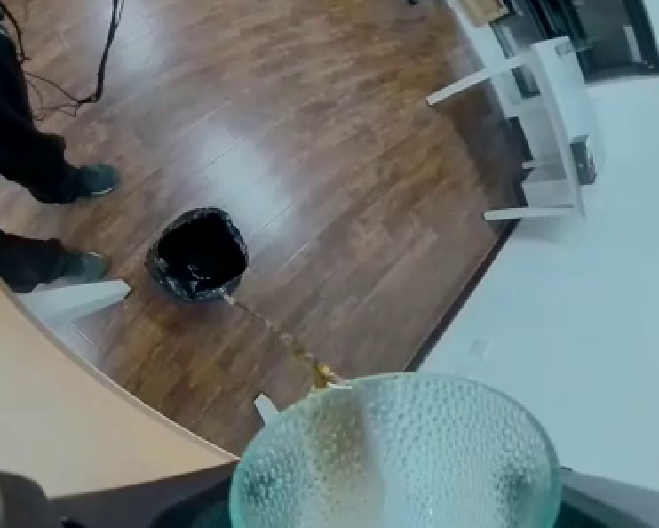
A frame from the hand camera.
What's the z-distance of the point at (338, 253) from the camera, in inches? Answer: Approx. 50.4 inches
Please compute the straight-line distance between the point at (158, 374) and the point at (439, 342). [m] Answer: Approx. 1.455 meters
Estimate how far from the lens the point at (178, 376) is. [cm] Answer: Approx. 96.6 centimeters
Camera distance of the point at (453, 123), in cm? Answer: Approx. 165.0 centimeters
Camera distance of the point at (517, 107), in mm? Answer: Approx. 1876 millimeters
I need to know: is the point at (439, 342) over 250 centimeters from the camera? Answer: No
